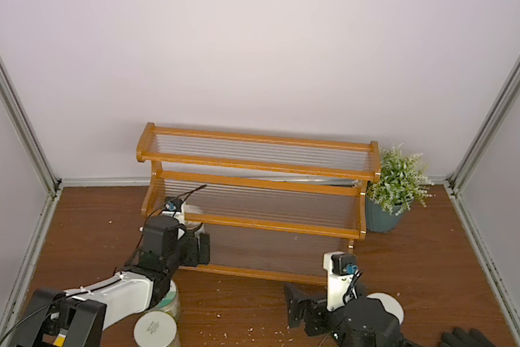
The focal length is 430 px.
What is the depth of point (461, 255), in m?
1.091
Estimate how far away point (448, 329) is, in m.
0.942
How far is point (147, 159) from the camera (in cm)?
89.5
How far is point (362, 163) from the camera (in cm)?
93.2
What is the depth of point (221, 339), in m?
0.932
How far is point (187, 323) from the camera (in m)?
0.963
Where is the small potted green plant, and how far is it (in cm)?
(403, 185), 98.1 cm
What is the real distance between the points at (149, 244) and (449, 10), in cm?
114.2
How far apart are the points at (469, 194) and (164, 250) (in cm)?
94.0
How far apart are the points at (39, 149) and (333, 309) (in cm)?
89.7
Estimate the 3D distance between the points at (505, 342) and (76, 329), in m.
0.895
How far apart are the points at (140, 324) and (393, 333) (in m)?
0.491
